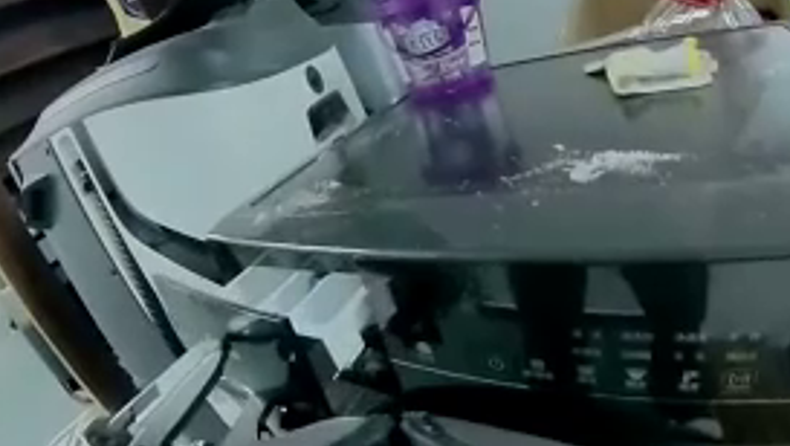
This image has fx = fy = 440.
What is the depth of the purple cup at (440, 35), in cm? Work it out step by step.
True size ≈ 12.7 cm
Edges: (394, 44), (482, 27)
Size in pixels = √((482 − 394)² + (44 − 27)²) = 90 px
Depth = focal length × true size / size in pixels = 440 × 12.7 / 90 = 62.1 cm
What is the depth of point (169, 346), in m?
0.765
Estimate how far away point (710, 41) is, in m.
0.473
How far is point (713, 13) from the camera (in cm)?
60.4
